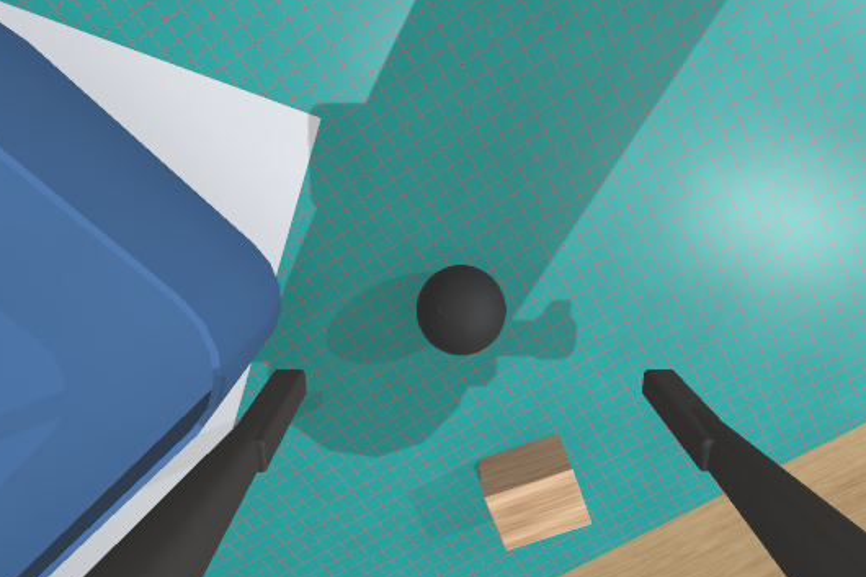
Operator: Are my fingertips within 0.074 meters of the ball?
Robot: yes
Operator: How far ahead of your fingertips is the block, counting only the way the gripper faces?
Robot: For the fingertips to be even with the block, the arm must advance 0.06 meters.
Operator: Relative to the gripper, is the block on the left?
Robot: no
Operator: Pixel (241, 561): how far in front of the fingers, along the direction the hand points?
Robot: Along the tool axis, pixel (241, 561) sits beyond the tool tip by 0.09 meters.
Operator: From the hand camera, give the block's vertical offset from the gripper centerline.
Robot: To line the gripper up with the block in its own frame, it must move 0.10 meters down.
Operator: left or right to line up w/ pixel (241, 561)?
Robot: Compared with the jaws, pixel (241, 561) is off to the left.
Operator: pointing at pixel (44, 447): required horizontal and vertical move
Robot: Aligning the claw with pixel (44, 447) in the gripper frame takes 0.21 meters to the left and 0.08 meters down.
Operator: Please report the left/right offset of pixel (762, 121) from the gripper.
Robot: The side offset from the fingertips to pixel (762, 121) works out to 0.13 meters to the right.
